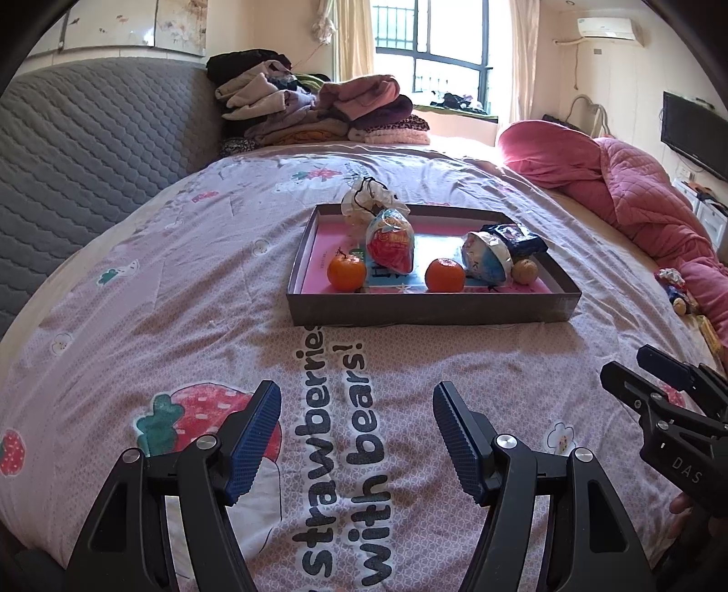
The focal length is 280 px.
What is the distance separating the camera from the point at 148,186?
618 mm

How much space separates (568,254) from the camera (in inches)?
13.78

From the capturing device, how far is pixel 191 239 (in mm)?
372

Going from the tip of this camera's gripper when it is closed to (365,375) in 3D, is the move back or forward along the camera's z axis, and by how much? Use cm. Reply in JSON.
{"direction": "forward", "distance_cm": 7.1}

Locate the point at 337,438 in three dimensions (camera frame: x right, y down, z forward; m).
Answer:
(-0.014, 0.078, 0.162)

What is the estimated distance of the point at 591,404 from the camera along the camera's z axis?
0.547ft

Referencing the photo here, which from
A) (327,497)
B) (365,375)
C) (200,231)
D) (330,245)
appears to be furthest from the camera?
(200,231)

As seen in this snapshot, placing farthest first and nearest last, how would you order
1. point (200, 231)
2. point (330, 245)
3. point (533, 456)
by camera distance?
point (200, 231)
point (330, 245)
point (533, 456)

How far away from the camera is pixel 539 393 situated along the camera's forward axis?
0.180m

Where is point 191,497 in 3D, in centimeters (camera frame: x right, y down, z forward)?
(-4.2, 4.6, 4.9)

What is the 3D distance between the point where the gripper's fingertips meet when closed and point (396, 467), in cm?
6.4

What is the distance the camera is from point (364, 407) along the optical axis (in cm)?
18.1

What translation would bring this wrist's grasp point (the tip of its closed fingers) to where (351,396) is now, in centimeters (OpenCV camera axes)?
(-0.5, 2.3, 5.6)

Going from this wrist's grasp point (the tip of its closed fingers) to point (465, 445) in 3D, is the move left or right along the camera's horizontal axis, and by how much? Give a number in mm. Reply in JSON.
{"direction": "right", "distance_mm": 34}

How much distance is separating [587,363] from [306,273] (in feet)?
1.009

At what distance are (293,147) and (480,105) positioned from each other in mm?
2955

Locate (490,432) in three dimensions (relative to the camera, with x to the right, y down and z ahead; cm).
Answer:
(4.3, 4.0, 7.9)

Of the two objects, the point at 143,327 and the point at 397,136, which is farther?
the point at 397,136

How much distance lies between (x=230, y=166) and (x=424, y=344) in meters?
0.804

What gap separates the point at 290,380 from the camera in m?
0.197

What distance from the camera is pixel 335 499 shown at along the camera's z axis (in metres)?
0.134

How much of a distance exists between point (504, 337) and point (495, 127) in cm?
316.1

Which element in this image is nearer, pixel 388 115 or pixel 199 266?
pixel 199 266

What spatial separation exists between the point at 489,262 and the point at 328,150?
77.4 cm

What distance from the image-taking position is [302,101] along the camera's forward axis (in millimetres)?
1042

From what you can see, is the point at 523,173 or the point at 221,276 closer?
the point at 221,276

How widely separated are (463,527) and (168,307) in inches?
12.81
